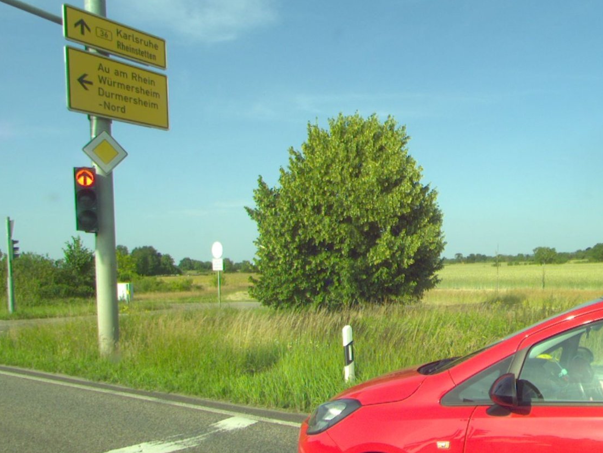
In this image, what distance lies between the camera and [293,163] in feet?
60.7

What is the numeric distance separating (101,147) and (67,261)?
77.9 feet

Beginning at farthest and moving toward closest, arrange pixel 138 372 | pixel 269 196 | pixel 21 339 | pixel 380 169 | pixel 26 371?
pixel 269 196 > pixel 380 169 > pixel 21 339 > pixel 26 371 > pixel 138 372

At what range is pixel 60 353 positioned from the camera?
1102cm

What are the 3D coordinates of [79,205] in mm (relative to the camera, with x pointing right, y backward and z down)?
(-3981, -10743, -331)

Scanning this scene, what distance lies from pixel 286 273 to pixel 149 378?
32.2 ft

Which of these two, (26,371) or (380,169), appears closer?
(26,371)

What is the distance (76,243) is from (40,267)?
2126 mm

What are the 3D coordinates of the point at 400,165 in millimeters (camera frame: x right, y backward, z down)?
(3409, -18392, -2003)

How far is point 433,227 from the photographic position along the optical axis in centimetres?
1778

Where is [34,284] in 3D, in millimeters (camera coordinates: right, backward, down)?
(-13565, -30320, 3005)

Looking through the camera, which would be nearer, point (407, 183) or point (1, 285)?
point (407, 183)

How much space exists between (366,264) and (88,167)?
356 inches

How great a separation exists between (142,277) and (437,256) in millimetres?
69900

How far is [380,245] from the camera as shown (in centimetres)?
1733

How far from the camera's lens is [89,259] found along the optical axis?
32.7 m

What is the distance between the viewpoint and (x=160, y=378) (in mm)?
8279

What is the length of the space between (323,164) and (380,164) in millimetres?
2083

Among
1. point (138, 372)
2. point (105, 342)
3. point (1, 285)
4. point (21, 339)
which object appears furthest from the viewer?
point (1, 285)

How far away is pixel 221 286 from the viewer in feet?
223

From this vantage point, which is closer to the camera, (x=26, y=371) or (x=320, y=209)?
(x=26, y=371)

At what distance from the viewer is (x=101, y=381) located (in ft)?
28.8

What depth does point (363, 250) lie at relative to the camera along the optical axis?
1718cm
